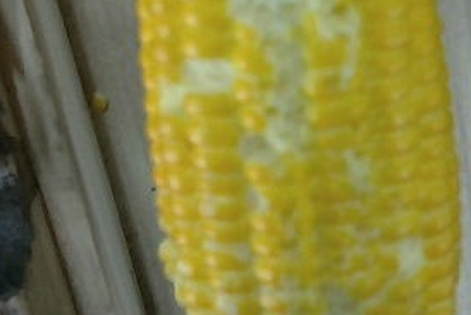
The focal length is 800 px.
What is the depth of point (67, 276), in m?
0.187
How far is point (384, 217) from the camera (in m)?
0.118
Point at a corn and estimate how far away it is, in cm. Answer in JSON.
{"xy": [299, 102], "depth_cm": 11.3}
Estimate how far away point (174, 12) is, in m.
0.115
